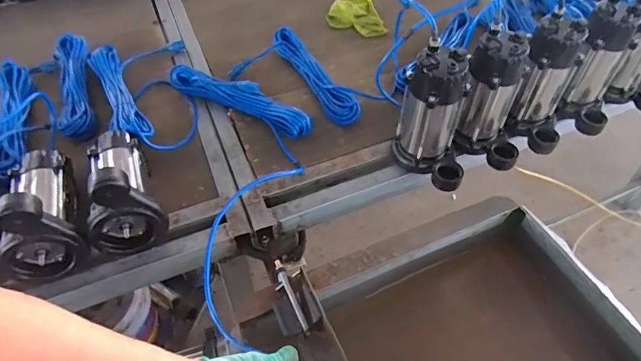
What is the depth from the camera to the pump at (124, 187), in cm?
78.0
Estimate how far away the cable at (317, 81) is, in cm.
106.2
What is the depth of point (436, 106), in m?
0.752
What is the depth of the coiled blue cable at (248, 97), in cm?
98.6
